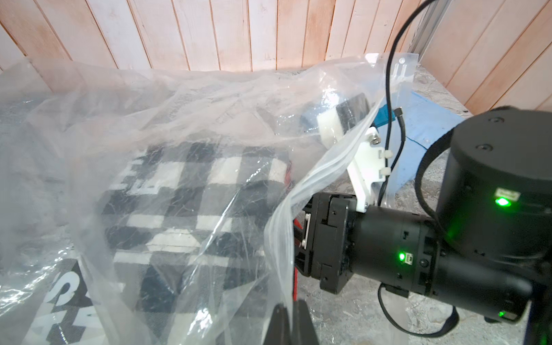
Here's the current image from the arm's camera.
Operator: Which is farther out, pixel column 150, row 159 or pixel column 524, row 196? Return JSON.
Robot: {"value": "pixel column 150, row 159"}
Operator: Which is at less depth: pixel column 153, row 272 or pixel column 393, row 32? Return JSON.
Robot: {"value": "pixel column 153, row 272"}
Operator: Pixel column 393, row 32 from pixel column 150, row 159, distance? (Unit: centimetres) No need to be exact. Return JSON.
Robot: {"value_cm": 66}
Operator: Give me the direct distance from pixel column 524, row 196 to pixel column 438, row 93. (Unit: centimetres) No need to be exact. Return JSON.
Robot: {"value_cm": 57}
